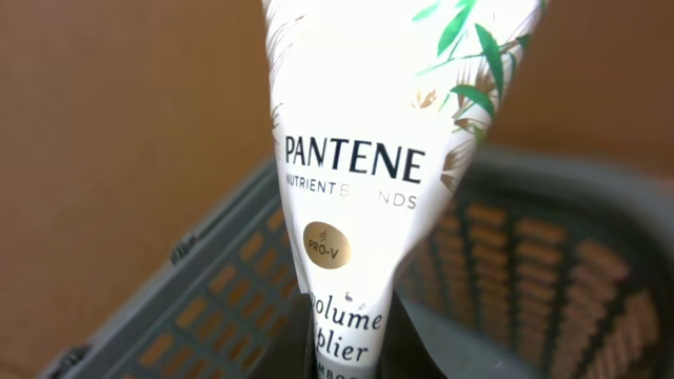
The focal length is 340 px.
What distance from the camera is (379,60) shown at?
74 millimetres

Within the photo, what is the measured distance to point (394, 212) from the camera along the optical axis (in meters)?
0.072

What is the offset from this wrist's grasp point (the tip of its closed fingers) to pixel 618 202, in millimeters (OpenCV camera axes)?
(142, -28, 76)

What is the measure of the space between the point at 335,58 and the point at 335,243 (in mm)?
41

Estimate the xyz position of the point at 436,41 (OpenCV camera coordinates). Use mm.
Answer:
(21, -32, 74)

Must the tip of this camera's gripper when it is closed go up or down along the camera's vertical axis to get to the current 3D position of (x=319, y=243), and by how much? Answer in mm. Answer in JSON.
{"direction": "up", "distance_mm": 22}

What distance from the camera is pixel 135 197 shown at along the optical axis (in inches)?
13.66

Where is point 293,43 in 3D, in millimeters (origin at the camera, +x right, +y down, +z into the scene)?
(-11, -35, 82)

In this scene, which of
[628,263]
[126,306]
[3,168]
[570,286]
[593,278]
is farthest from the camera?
[3,168]

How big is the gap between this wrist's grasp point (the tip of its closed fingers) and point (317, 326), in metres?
0.026

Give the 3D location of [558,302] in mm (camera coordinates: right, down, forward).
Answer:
(157, 80, 242)

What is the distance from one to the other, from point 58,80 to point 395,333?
1.159 ft

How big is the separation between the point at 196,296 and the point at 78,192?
15.4 cm

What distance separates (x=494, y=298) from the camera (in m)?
0.294

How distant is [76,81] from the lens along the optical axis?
29.5cm

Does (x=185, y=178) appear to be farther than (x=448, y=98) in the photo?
Yes

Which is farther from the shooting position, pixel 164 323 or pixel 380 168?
pixel 164 323

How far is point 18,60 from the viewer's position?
10.56 inches

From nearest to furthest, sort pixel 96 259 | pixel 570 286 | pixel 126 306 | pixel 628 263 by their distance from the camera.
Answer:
pixel 628 263 < pixel 570 286 < pixel 126 306 < pixel 96 259

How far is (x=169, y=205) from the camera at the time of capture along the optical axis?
37.1 centimetres

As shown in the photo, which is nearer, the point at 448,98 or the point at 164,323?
the point at 448,98

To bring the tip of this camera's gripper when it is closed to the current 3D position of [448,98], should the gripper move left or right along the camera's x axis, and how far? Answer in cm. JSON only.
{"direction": "right", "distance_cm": 2.5}

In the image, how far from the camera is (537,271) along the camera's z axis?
9.31 inches

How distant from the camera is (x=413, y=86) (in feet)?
0.240

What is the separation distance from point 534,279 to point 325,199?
0.764 feet

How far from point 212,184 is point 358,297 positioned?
0.363 meters

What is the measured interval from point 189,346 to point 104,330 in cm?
6.7
